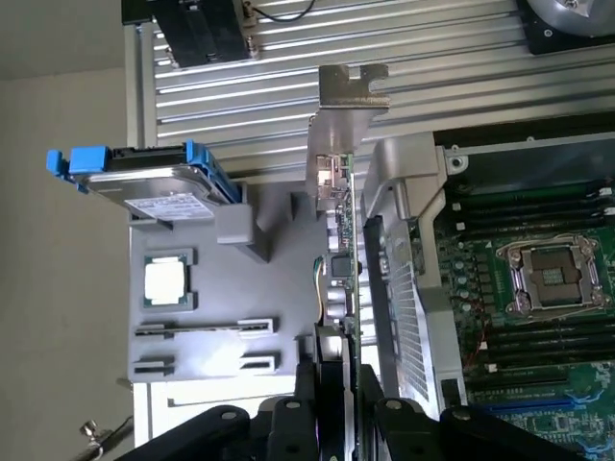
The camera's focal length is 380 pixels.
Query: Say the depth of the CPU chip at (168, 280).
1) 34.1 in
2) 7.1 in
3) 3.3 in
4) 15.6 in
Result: 4
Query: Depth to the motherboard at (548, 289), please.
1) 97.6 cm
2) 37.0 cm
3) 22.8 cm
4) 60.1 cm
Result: 2
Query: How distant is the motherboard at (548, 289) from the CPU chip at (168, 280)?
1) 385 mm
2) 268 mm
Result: 1
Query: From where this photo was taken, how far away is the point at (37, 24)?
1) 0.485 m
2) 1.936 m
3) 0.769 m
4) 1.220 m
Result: 4
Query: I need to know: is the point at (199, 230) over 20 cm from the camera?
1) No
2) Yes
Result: 2
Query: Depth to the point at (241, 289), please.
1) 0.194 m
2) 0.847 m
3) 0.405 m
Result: 3
